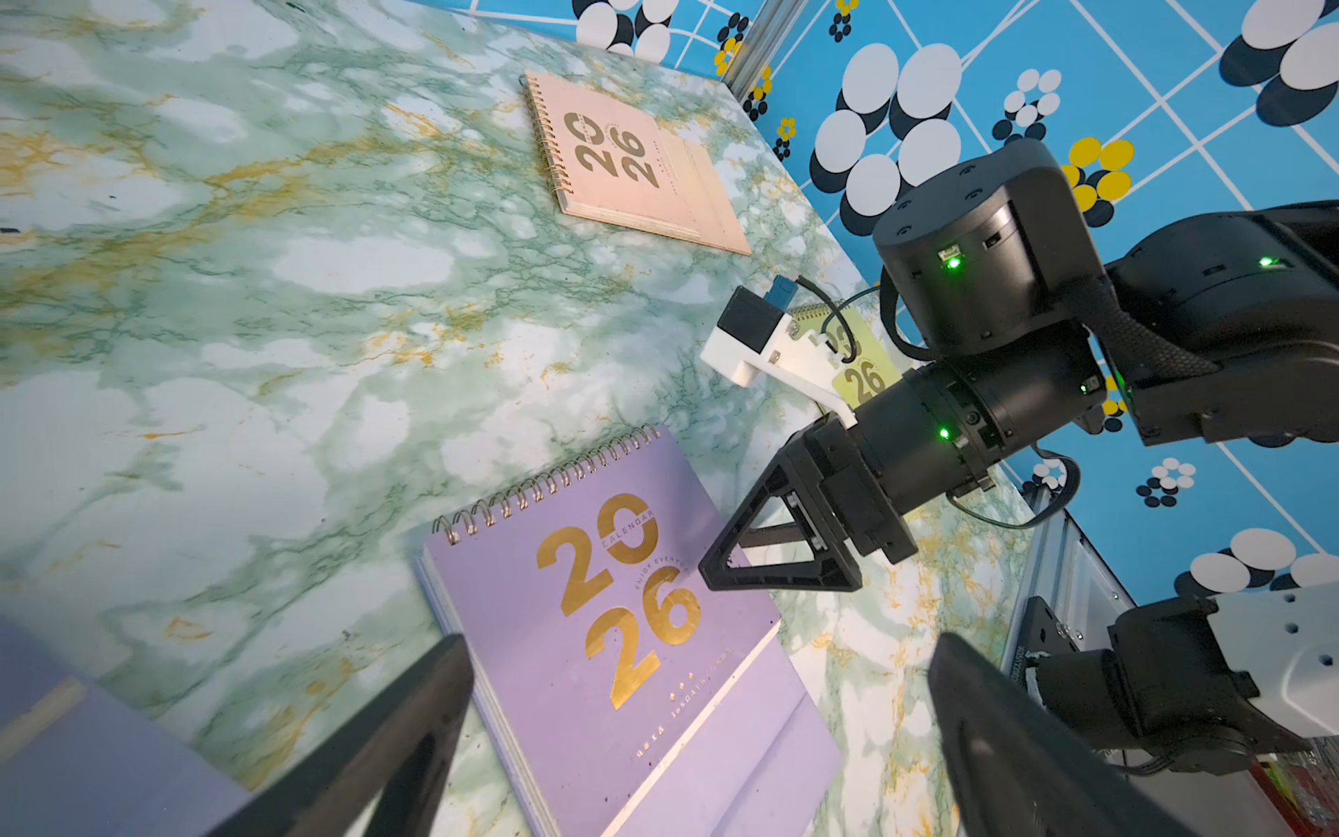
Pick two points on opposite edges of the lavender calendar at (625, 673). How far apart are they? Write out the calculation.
Physical span ≈ 16.2 cm
Edge pixels: (491, 733), (775, 607)
Span in pixels = √((775 − 491)² + (733 − 607)²) = 311 px
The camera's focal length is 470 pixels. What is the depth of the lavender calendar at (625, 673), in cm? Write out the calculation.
Depth = focal length × physical span / span in pixels = 470 × 16.2 / 311 = 24.5 cm
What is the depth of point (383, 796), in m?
0.079
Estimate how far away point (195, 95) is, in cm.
25.5
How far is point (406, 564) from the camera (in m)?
0.208
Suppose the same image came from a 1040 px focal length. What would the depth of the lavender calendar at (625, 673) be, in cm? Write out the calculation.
Depth = focal length × physical span / span in pixels = 1040 × 16.2 / 311 = 54.2 cm
